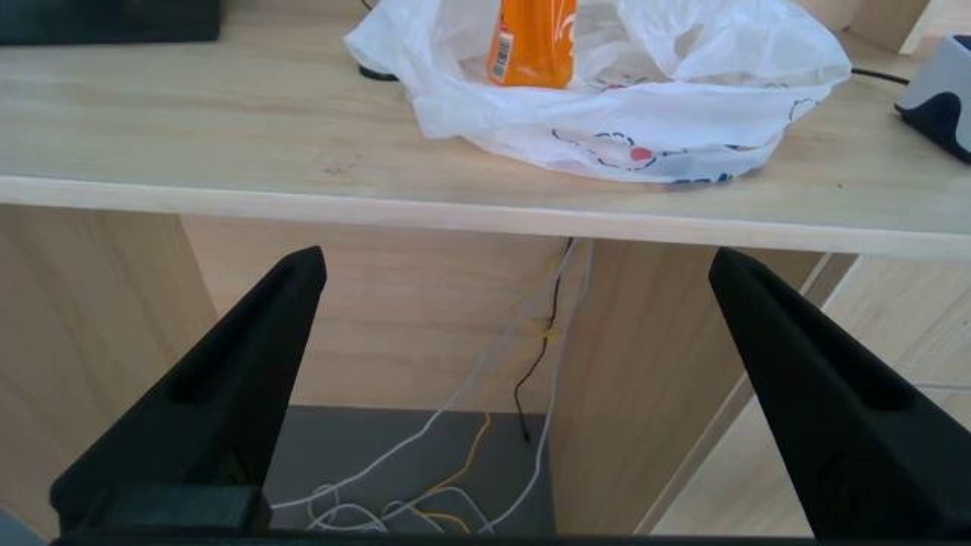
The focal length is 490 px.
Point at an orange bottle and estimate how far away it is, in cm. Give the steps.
Position in the image: (531, 53)
Edge pixels: (493, 41), (572, 44)
Span in pixels = √((572 - 493)² + (44 - 41)²) = 79 px
Physical span ≈ 5.7 cm
Depth = focal length · physical span / span in pixels = 490 · 5.7 / 79 = 35.4 cm
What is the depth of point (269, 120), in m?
0.346
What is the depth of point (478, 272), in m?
0.913
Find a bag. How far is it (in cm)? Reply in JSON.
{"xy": [706, 131], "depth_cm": 31.1}
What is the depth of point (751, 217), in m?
0.296
